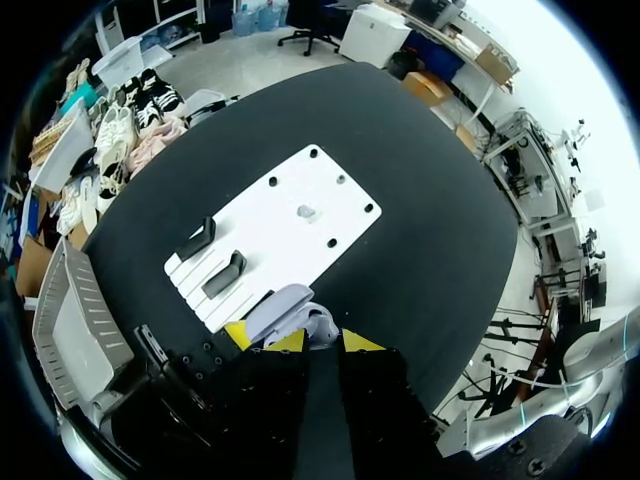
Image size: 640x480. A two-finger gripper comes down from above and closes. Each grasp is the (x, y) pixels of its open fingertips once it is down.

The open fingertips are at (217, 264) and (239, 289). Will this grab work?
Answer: Yes

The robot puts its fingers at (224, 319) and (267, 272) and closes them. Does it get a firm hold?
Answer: No

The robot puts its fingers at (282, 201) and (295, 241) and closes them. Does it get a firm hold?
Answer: No

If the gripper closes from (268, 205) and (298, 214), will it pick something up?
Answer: No

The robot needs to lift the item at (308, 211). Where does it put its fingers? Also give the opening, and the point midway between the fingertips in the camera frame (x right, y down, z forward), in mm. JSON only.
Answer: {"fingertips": [[289, 210], [318, 221]], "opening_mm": 42, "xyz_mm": [-27, -47, 279]}

